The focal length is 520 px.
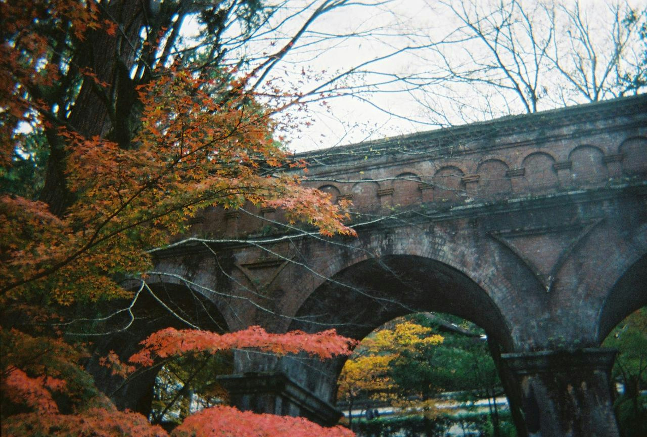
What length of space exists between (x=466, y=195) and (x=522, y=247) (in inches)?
50.3

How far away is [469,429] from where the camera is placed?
18219mm

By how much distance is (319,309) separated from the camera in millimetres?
9258

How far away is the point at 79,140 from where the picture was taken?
5.57m

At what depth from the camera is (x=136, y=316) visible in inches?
424

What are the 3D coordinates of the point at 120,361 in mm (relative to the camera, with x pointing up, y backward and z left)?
(-2768, -10125, 3935)

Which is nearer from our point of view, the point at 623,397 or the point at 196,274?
the point at 196,274

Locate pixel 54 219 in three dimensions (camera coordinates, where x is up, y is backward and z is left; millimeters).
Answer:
(-8, -4629, 2379)

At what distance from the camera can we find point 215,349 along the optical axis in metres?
6.03

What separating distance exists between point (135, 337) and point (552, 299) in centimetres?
828

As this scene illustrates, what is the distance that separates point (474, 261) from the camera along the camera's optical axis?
8.25 m

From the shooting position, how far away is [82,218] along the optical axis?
206 inches

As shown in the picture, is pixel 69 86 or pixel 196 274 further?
pixel 196 274

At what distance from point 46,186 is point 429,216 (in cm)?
562

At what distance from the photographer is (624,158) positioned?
8.29 meters

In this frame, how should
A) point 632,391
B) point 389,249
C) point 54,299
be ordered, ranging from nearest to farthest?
point 54,299 < point 389,249 < point 632,391

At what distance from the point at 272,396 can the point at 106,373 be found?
15.6ft

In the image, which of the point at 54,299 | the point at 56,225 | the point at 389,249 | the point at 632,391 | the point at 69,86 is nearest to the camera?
the point at 56,225

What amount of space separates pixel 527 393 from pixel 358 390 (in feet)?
39.3

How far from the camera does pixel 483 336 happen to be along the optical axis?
16.2 m

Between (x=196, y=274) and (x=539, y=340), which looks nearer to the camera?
(x=539, y=340)

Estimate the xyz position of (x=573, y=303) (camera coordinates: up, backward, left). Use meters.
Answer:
(-1.22, -7.55, -3.61)

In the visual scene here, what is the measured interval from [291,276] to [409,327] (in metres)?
7.24
